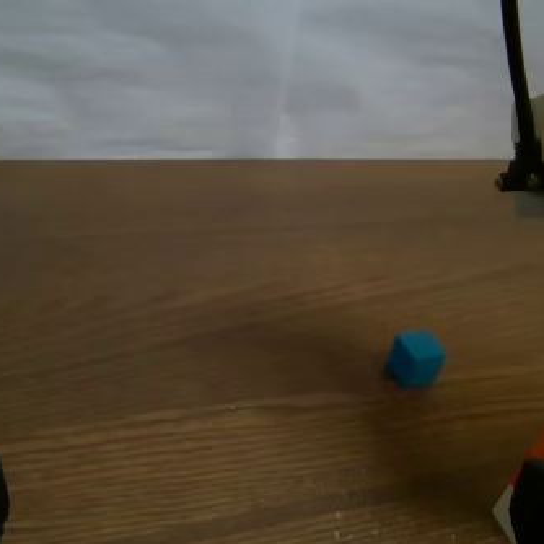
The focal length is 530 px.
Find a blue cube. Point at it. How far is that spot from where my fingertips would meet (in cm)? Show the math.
Where the fingertips would meet: at (253, 489), depth ≈ 9.6 cm
Blue cube: at (414, 364), depth ≈ 35.4 cm
Forward = object depth − fingertip depth = 35.4 − 9.6 = 25.8 cm
Right of the fingertips ≈ 10.9 cm
Down from the fingertips ≈ 1.1 cm
Distance = √(forward² + right² + down²) = √(25.8² + 10.9² + 1.1²) = 28.0 cm
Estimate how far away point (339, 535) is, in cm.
26.9
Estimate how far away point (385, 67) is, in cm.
63.6
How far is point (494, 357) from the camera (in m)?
0.399
